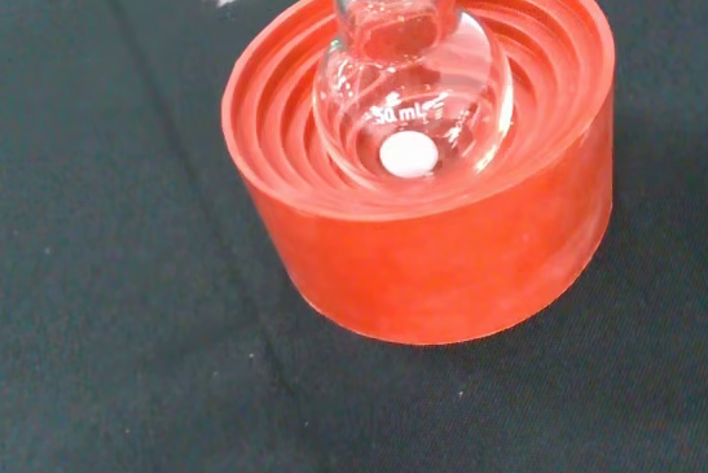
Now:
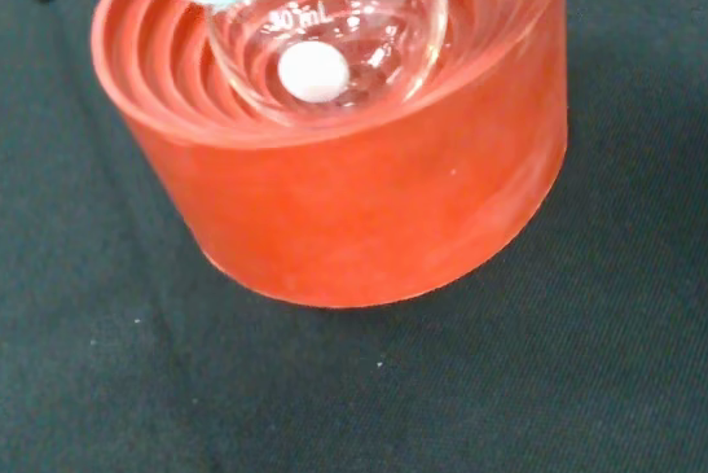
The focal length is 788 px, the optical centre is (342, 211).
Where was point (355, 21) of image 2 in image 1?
[440, 111]
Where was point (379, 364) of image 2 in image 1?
[461, 393]
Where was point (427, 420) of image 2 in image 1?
[504, 440]
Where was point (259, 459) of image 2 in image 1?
[364, 472]
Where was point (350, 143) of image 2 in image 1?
[446, 217]
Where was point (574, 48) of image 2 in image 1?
[614, 118]
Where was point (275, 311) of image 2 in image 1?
[368, 348]
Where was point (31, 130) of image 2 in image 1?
[142, 188]
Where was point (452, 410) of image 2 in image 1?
[524, 431]
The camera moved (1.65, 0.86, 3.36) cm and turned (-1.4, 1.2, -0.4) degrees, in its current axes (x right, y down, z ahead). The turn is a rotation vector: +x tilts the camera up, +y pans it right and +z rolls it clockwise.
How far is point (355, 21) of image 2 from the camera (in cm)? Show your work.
In image 1: (440, 111)
Lens distortion: small
With the camera's turn undone = (440, 111) rotated by (1.4, -1.2, 0.4) degrees = (424, 92)
Disparity in y = 92 - 21 = 71 px
Pixels from centre = 92 - 211 = -119 px
Depth = (focal length × move down - pixels from centre × move ahead) / disparity = (788 × 0.86 - (-119) × 3.36) / 71 = (677.68 - (-399.84)) / 71 = 1077.52 / 71 = 15.2 cm
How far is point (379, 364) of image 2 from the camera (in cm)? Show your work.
In image 1: (461, 393)
Lens distortion: small
With the camera's turn undone = (461, 393) rotated by (1.4, -1.2, 0.4) degrees = (442, 373)
Disparity in x = 442 - 379 = 63 px
Pixels from centre = 442 - 342 = 100 px
Depth = (focal length × move right - pixels from centre × move ahead) / disparity = (788 × 1.65 - 100 × 3.36) / 63 = (1300.2 - 336) / 63 = 964.2 / 63 = 15.3 cm
